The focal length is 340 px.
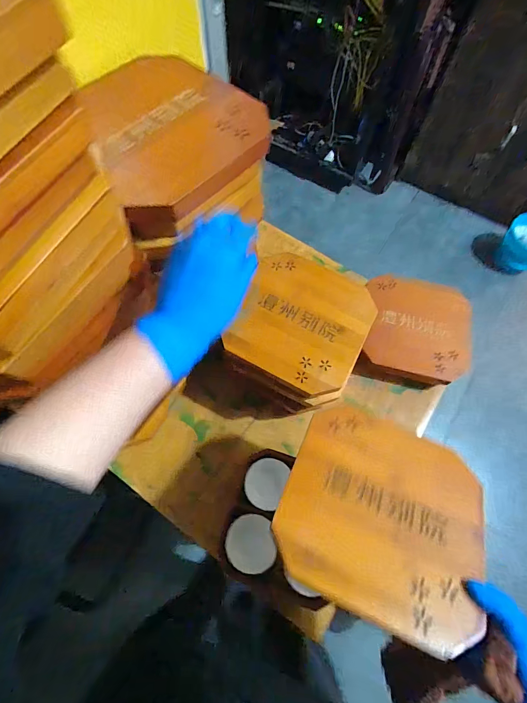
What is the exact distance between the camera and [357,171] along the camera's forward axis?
6.159 ft

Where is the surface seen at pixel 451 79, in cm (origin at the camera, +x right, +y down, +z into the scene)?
(82.5, -118.9, 149.7)

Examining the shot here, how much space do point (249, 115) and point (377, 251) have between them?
65.74 inches

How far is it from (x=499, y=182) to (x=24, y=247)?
2.139 m

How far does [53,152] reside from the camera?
0.229 meters

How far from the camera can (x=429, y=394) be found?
711 mm

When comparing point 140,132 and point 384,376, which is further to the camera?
point 384,376

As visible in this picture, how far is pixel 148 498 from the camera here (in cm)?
63.1

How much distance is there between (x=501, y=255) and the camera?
5.665ft

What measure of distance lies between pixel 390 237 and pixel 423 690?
74.95 inches

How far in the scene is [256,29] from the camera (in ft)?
5.258

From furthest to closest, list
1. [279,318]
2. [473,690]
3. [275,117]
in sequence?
[275,117]
[279,318]
[473,690]

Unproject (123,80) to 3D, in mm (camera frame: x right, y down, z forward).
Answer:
(-177, -341, 431)

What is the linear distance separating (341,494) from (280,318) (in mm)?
294

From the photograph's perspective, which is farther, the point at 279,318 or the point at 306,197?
the point at 306,197

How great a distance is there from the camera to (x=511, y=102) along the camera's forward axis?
57.88 inches

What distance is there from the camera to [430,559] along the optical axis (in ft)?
1.208

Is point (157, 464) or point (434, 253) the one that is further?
point (434, 253)

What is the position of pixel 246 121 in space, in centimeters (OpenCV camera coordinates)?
(-2.1, -27.5, 40.8)

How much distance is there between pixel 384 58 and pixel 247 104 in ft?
4.971

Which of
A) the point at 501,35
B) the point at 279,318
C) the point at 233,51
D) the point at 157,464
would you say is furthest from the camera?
the point at 233,51

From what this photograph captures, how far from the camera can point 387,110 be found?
163.9 cm

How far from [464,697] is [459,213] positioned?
2.064m
